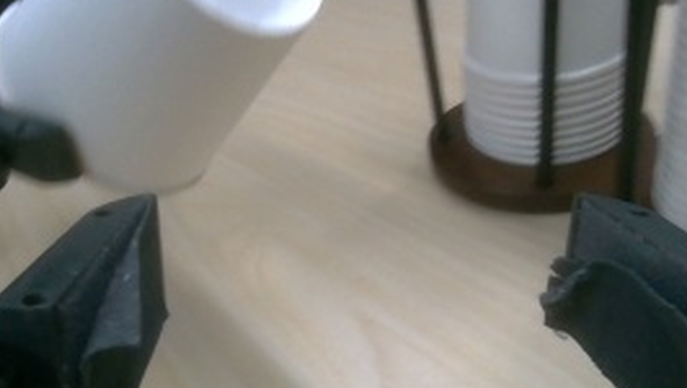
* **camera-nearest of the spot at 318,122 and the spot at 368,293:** The spot at 368,293.
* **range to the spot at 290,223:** 11.3 in.
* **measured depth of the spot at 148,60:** 5.5 in.
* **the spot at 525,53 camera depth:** 9.3 in.
